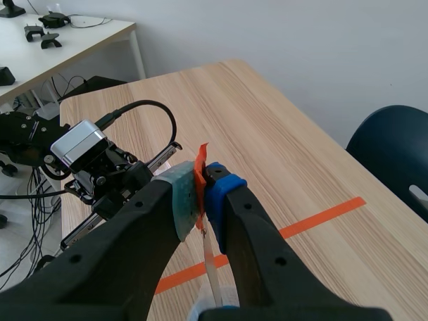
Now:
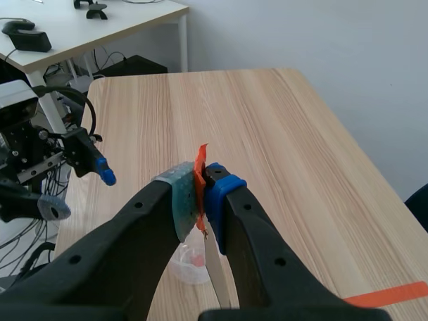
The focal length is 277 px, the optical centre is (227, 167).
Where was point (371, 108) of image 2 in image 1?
[312, 81]
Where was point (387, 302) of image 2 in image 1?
[333, 216]
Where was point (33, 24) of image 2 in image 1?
out of view
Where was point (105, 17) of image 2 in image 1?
[60, 45]
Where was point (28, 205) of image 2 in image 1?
moved
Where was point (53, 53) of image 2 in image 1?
[17, 85]
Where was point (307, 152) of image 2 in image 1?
[258, 123]
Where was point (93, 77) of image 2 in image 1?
[58, 102]
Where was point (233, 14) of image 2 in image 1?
[176, 22]
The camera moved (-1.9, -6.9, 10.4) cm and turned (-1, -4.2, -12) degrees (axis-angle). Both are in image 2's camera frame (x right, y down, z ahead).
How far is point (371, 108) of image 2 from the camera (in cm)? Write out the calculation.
Same point in image 1: (312, 81)
Lens distortion: small
With the camera's turn undone = (312, 81) rotated by (1, 4.2, 12) degrees = (352, 96)
Disparity in x = 352 - 371 = -19 px
Pixels from centre = 352 - 227 = 125 px
Depth = (focal length * move right - pixels from centre * move ahead) / disparity = (277 * (-1.9) - 125 * 10.4) / (-19) = (-526.3 - 1300) / (-19) = -1826.3 / (-19) = 96.1 cm
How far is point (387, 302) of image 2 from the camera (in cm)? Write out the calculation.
Same point in image 1: (333, 216)
Lens distortion: small
With the camera's turn undone = (333, 216) rotated by (1, 4.2, 12) degrees = (344, 236)
Disparity in y = 236 - 302 = -66 px
Pixels from centre = 236 - 167 = 69 px
Depth = (focal length * move down - pixels from centre * move ahead) / disparity = (277 * (-6.9) - 69 * 10.4) / (-66) = (-1911.3 - 717.6) / (-66) = -2628.9 / (-66) = 39.8 cm
